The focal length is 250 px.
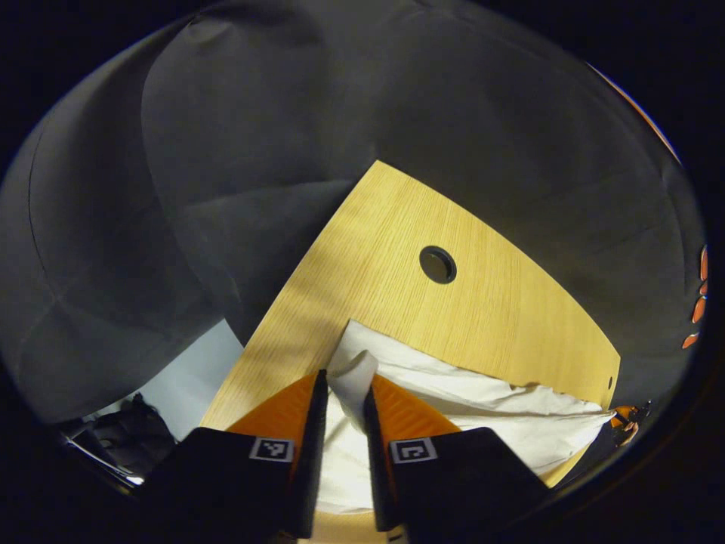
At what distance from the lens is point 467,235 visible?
14.39 inches

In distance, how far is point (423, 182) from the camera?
380mm

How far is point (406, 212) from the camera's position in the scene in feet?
1.15

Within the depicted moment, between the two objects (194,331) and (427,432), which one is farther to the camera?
(194,331)

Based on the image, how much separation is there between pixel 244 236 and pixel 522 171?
454 millimetres

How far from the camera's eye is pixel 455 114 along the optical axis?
0.23 m

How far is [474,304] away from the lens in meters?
0.31

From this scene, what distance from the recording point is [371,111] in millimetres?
252

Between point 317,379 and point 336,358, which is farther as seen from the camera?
point 336,358

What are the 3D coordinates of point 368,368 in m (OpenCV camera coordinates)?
(0.004, 0.069, 0.141)

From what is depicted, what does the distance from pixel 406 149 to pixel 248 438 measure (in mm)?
402

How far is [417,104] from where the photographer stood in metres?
0.23

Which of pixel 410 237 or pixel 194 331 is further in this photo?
pixel 194 331

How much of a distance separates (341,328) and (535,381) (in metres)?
0.34

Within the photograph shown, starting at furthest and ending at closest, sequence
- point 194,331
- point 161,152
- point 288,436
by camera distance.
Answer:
point 194,331
point 161,152
point 288,436

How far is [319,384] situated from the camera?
126 mm

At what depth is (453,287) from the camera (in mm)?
310

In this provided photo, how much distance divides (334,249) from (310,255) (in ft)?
0.10

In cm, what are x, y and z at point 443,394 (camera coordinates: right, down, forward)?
(9.5, 15.5, 23.1)

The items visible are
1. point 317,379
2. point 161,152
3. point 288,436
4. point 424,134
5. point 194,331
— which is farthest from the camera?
point 194,331

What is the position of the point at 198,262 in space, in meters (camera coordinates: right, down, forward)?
(-0.286, -0.020, 0.354)

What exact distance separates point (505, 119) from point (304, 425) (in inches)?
14.40

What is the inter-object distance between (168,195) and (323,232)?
228mm
